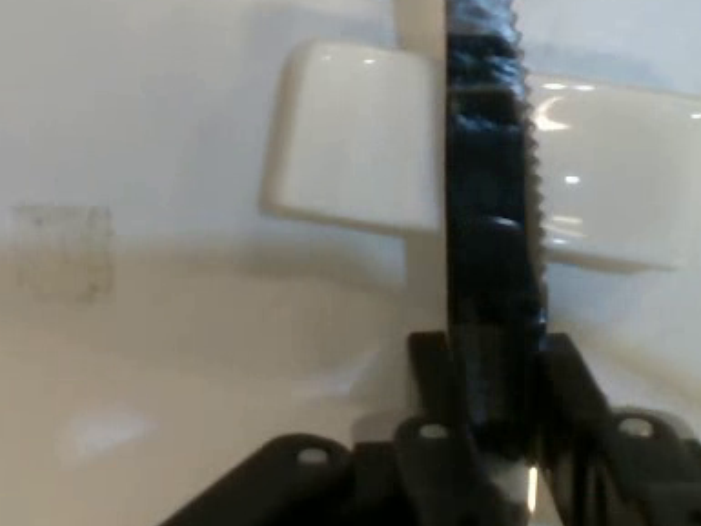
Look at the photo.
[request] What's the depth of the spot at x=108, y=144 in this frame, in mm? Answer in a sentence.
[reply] From the lens, the spot at x=108, y=144 is about 213 mm away.
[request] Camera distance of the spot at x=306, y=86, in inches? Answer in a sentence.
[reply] The camera sees the spot at x=306, y=86 at a depth of 7.9 in.
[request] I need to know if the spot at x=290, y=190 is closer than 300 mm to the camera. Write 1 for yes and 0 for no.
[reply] 1
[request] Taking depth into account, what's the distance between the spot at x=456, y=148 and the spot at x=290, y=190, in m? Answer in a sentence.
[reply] Measured in 3D, the distance from the spot at x=456, y=148 to the spot at x=290, y=190 is 0.040 m.
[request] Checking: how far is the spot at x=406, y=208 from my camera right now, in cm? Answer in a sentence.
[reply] Along the camera's viewing axis, the spot at x=406, y=208 is 20.3 cm out.
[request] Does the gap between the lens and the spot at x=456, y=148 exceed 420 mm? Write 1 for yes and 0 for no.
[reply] 0
